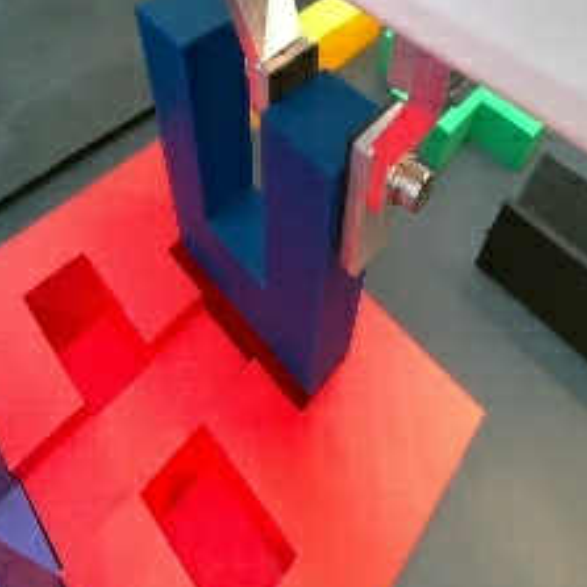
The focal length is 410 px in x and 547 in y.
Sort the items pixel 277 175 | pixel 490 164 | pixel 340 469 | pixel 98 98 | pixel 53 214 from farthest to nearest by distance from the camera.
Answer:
pixel 490 164
pixel 98 98
pixel 53 214
pixel 340 469
pixel 277 175

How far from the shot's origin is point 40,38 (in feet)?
1.029

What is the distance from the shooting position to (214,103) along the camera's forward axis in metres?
0.169

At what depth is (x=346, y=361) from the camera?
0.675 feet

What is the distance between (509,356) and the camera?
10.87 inches

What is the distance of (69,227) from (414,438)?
20.4 cm

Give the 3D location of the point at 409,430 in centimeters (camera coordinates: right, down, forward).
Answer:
(5.4, 4.8, 19.1)

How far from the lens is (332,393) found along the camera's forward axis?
197 mm

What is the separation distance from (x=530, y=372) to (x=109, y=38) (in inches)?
14.82

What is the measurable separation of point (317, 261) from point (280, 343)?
0.185ft

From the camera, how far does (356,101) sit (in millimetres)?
136

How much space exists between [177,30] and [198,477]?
160 mm

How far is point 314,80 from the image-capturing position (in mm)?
139

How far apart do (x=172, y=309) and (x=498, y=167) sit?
30.6 cm

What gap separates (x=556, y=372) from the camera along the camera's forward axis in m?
0.273

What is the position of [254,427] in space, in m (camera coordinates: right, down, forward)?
(-0.018, 0.046, 0.188)

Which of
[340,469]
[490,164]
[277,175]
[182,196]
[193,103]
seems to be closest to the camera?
[277,175]

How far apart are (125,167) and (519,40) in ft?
0.801

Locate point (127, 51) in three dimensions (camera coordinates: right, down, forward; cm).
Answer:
(-14.2, -15.6, 35.1)

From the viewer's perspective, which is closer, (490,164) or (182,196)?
(182,196)

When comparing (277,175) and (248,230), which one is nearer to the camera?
(277,175)

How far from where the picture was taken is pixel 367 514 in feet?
0.566

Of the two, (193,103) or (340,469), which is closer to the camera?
(193,103)
